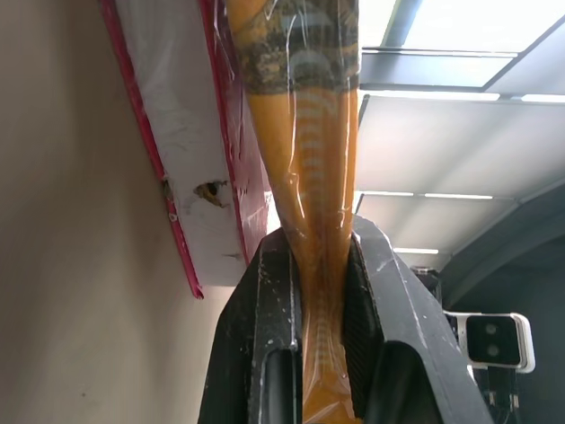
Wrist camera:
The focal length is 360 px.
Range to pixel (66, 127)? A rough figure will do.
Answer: Around 7 centimetres.
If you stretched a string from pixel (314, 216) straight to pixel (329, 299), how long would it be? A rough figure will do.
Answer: Estimated: 2 centimetres.
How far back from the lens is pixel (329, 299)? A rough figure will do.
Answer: That's 7 centimetres.
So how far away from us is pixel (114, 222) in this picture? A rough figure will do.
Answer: 9 centimetres from the camera.
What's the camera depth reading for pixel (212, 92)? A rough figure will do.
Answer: 9 centimetres, roughly.
